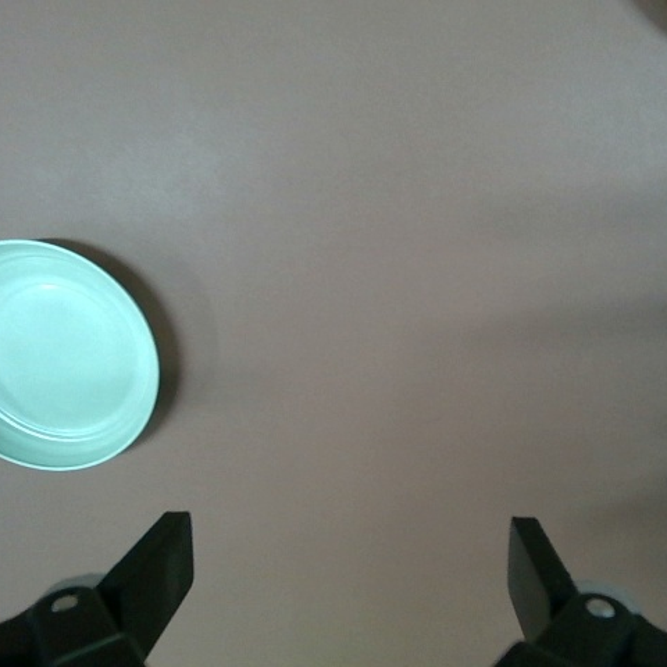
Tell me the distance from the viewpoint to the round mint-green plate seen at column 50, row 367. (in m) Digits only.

0.465

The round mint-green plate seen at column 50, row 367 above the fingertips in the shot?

yes

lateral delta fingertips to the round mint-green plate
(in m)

0.282 to the left

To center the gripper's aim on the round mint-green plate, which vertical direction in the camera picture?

up

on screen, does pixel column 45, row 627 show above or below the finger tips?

below

